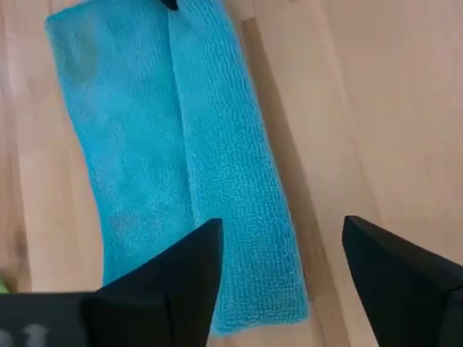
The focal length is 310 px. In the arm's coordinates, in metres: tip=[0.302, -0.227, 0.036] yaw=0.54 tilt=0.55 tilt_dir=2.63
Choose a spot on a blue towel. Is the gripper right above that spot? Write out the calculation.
Blue towel: pixel (158, 92)
Where the gripper would land: (307, 225)
Offset right in the picture ≈ -0.086 m
Offset up in the picture ≈ 0.081 m
Picture right, in the arm's axes = (cos(yaw), sin(yaw)) = (cos(0.54), sin(0.54)) = (0.858, 0.514)
Picture up, in the arm's axes = (-sin(yaw), cos(yaw)) = (-0.514, 0.858)
Move = offset right · picture right + offset up · picture up = -0.086 · (0.858, 0.514) + 0.081 · (-0.514, 0.858) = (-0.115, 0.025) m
Target = tip + move = (0.302, -0.227) + (-0.115, 0.025) = (0.187, -0.202) m
Distance to move = √((-0.115)² + 0.025²) = 0.118 m
Lined up (within 0.02 m)? 0.118 ≥ 0.02, so no
